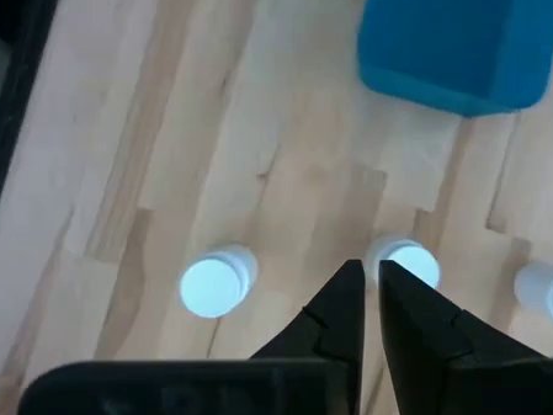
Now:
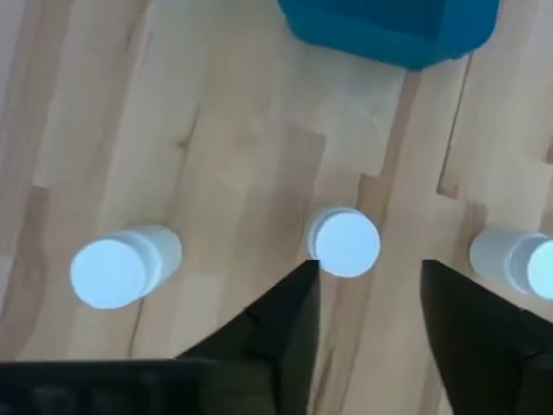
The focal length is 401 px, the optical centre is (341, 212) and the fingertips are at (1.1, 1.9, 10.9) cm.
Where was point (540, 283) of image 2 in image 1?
out of view
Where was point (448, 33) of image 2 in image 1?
[501, 92]
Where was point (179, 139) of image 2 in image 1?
[260, 172]
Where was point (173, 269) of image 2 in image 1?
[251, 284]
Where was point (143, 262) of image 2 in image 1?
[238, 280]
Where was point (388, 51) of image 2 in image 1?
[445, 101]
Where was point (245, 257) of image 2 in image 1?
[312, 278]
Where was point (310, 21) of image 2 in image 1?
[378, 75]
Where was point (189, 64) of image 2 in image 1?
[272, 108]
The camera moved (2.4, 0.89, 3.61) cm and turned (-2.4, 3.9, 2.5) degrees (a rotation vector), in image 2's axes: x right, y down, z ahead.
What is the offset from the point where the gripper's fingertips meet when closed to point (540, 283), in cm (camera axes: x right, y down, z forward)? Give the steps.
Same point in image 1: out of view, so can't triangulate
Depth by eye ≈ 23.2 cm
Right of the camera = (x − centre x) × depth ÷ focal length = (540 − 341) × 23.2 ÷ 401 = 11.5 cm
Down from the camera = (y − centre y) × depth ÷ focal length = (283 − 212) × 23.2 ÷ 401 = 4.1 cm
From the fingertips = (right, down, depth) − fingertips = (11.5, 4.1, 23.2) − (1.1, 1.9, 10.9) = (10.4, 2.2, 12.3) cm
Would the fingertips close on that exact spot? no
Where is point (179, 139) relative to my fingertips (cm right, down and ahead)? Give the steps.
Same point in image 1: (260, 172)
Lens distortion: small
With the camera's turn undone = (260, 172) rotated by (2.4, -3.9, -2.5) degrees = (229, 158)
Parallax in x = 229 − 179 = 50 px
Pixels from centre = 229 − 341 = -112 px
Depth = (focal length × move right − pixels from centre × move ahead) ÷ parallax = (401 × 2.4 − (-112) × 3.61) ÷ 50 = (962.4 − (-404.32)) ÷ 50 = 1366.72 ÷ 50 = 27.3 cm
Right of the camera = (x − centre x) × depth ÷ focal length = (179 − 341) × 27.3 ÷ 401 = -11.0 cm
Down from the camera = (y − centre y) × depth ÷ focal length = (139 − 212) × 27.3 ÷ 401 = -5.0 cm
From the fingertips = (right, down, depth) − fingertips = (-11.0, -5.0, 27.3) − (1.1, 1.9, 10.9) = (-12.1, -6.9, 16.4) cm
Would the fingertips close on that exact spot? no
